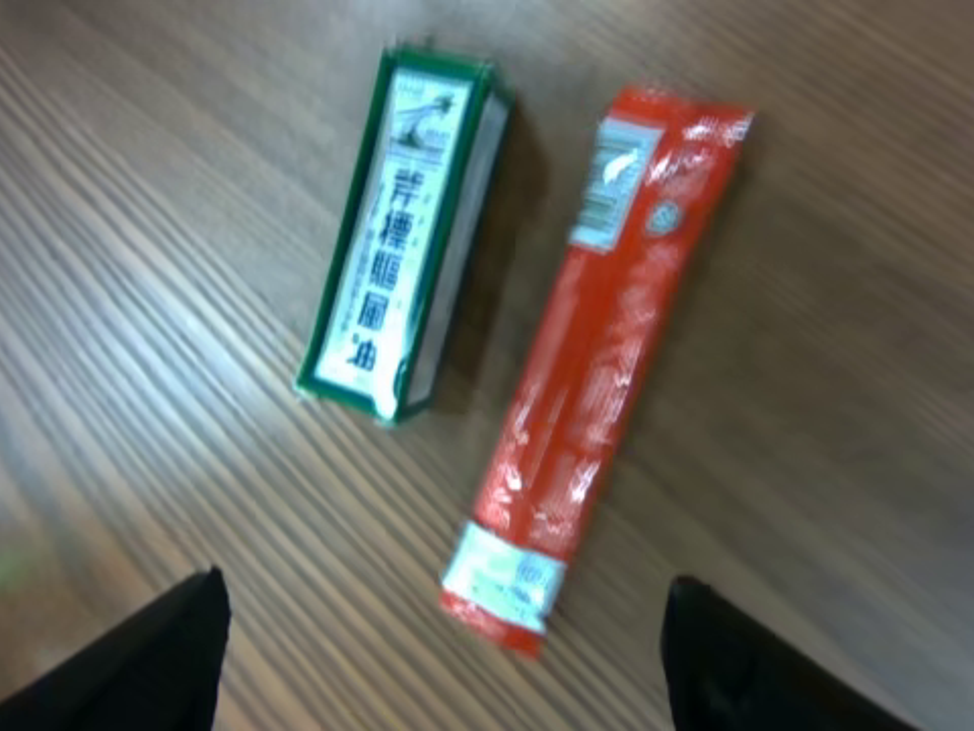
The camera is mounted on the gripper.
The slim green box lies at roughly 16 centimeters from the camera.
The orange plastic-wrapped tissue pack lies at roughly 16 centimeters from the camera.
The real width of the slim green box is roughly 3 centimeters.
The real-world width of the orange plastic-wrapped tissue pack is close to 3 centimeters.
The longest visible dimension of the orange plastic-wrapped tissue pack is 15 centimeters.
